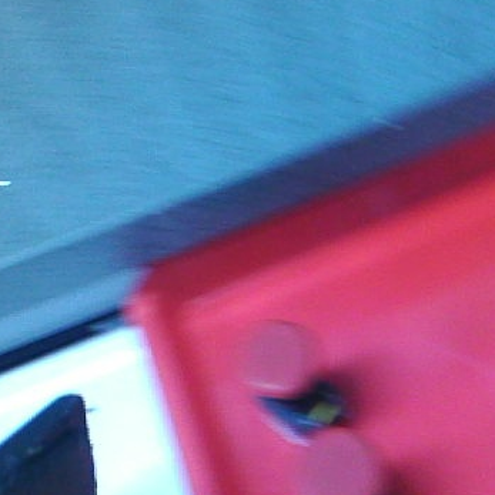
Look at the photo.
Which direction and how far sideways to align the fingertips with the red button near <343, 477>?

12 millimeters right

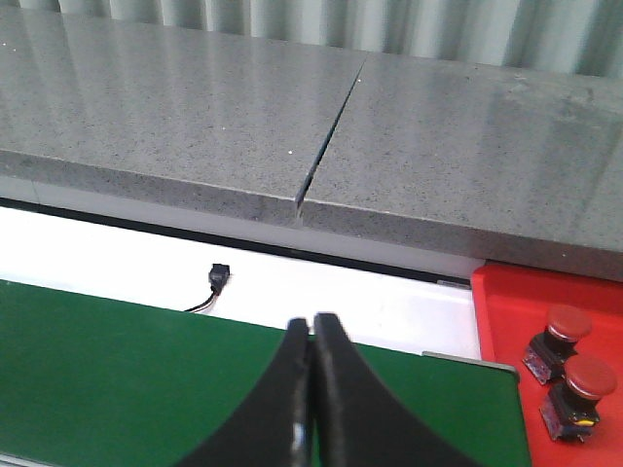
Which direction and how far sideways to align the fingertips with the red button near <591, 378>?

222 millimeters right

